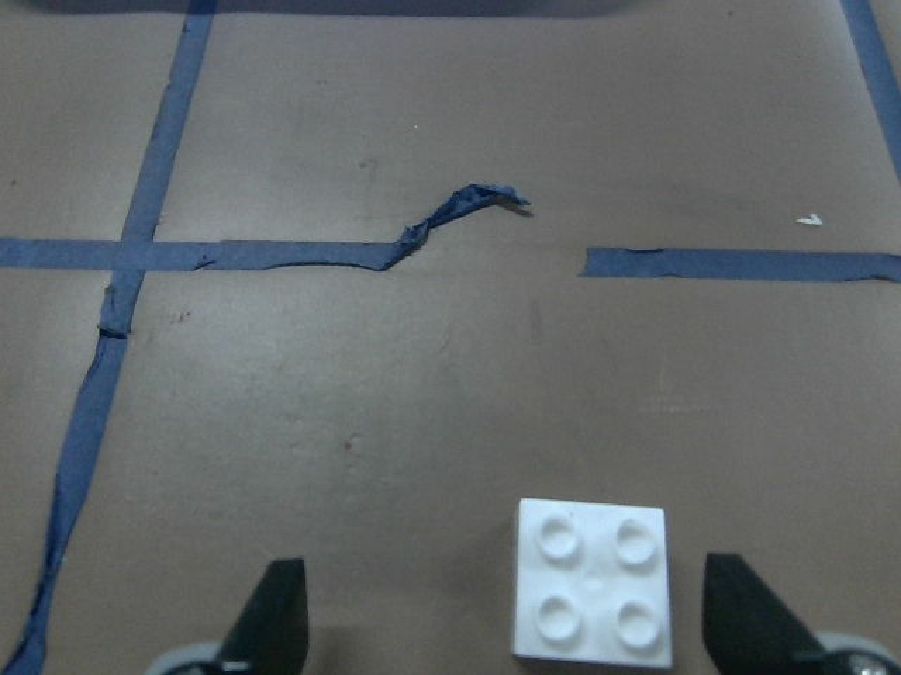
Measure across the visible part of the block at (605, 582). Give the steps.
Physical size ~ 3.2 cm
Opposite edges: (516, 580), (668, 585)
Size in pixels = sqrt((668 - 516)**2 + (585 - 580)**2) = 152 px
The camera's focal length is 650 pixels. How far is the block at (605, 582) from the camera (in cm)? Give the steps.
Depth = focal length * physical size / size in pixels = 650 * 3.2 / 152 = 13.7 cm
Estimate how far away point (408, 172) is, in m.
0.209
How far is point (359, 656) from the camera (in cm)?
15.1
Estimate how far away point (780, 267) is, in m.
0.191
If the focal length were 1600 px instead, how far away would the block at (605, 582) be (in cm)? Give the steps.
Depth = focal length * physical size / size in pixels = 1600 * 3.2 / 152 = 33.7 cm
